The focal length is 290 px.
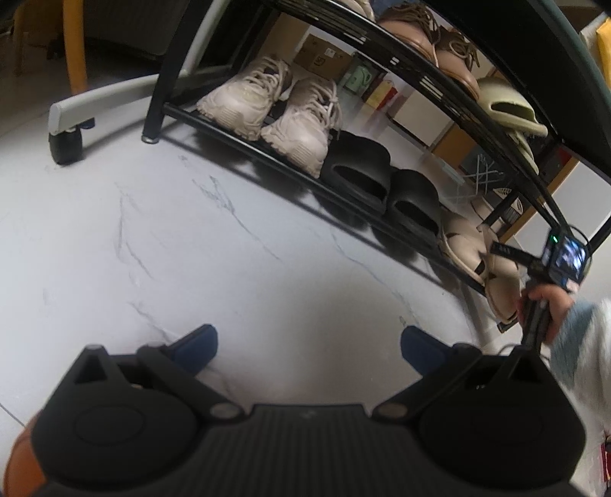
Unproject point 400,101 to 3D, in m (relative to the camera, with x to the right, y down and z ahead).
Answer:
(0.933, -1.581, 2.382)

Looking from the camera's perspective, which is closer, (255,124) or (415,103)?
(255,124)

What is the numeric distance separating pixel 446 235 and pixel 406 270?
11.8 centimetres

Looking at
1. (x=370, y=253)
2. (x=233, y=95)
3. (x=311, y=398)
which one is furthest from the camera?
(x=370, y=253)

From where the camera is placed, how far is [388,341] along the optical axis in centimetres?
32.3

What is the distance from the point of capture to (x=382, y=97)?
2520 mm

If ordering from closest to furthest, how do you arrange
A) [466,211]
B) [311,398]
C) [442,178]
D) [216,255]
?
1. [311,398]
2. [216,255]
3. [466,211]
4. [442,178]

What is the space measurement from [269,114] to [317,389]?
398 millimetres

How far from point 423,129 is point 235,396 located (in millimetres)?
2826

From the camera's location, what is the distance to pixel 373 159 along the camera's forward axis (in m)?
0.45

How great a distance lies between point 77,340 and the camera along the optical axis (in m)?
0.15

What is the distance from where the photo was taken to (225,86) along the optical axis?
33.5 cm

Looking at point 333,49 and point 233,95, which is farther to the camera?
point 333,49

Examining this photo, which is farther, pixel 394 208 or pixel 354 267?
pixel 394 208

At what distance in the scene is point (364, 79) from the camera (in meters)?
2.48

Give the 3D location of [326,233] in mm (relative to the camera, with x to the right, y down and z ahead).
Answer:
(29, -40, 409)

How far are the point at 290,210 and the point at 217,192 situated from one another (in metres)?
0.11

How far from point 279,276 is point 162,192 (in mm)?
168

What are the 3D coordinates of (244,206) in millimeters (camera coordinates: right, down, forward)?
(-79, -70, 354)

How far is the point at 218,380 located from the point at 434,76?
38.4 centimetres

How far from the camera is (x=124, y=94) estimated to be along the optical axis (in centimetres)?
25.7

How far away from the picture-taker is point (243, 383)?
0.669ft

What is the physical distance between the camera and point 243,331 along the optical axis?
237 mm
